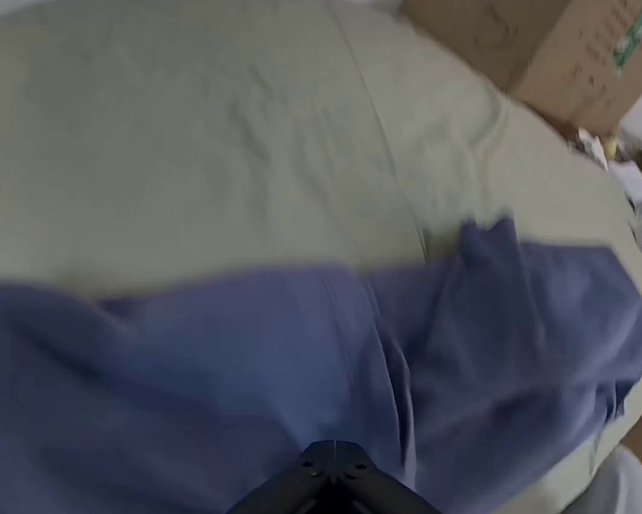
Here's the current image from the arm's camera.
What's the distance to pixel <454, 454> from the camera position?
Approx. 138 mm.
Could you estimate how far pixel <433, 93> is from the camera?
Approx. 450 mm.
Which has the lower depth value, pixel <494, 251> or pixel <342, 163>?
Pixel <494, 251>.
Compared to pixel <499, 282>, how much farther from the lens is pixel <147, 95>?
Approx. 97 mm.
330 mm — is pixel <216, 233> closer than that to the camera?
Yes.
